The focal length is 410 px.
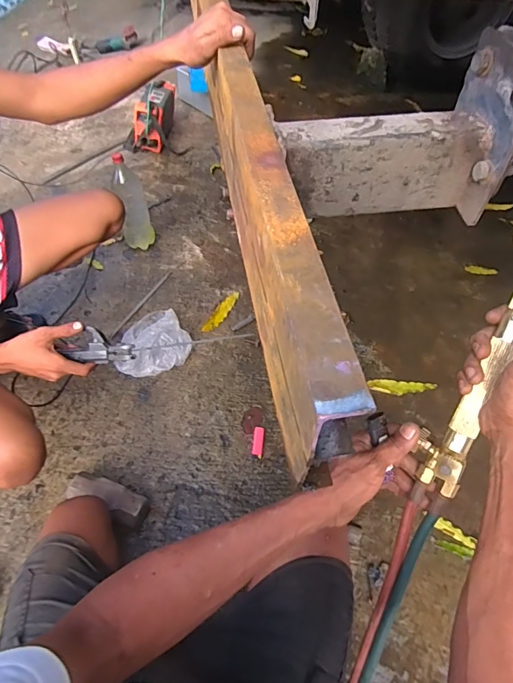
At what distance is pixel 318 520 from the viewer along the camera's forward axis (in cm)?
42.3

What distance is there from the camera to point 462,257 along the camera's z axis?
1.41 meters

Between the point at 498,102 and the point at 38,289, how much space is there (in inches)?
46.92

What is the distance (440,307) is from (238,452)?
77.6 centimetres

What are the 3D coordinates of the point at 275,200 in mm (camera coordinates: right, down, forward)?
(17, -124, 361)

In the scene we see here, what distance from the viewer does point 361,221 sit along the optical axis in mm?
1510

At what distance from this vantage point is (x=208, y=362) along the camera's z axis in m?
1.09

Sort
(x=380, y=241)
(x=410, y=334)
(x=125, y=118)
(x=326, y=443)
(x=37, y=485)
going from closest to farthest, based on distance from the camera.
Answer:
(x=326, y=443) → (x=37, y=485) → (x=410, y=334) → (x=380, y=241) → (x=125, y=118)

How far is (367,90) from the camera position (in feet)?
7.13

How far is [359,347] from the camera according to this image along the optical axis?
1.15 m

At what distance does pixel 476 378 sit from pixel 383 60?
87.60 inches

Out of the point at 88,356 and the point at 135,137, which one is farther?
the point at 135,137

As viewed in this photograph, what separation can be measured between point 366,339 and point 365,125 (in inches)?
30.69

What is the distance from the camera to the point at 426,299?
1.29 m

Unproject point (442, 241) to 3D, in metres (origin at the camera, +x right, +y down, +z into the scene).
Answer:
(0.662, -0.354, 1.459)

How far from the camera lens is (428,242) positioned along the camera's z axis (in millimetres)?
1459

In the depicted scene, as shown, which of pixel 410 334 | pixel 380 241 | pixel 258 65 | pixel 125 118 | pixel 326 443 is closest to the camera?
pixel 326 443

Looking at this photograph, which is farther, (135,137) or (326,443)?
(135,137)

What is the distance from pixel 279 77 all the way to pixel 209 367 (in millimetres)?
1743

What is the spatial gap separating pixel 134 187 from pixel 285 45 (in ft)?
5.80

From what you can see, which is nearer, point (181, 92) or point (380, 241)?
point (380, 241)

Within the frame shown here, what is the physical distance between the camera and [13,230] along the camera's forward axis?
89.0 cm

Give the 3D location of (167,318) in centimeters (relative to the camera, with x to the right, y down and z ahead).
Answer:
(-24.3, -6.2, 112.5)
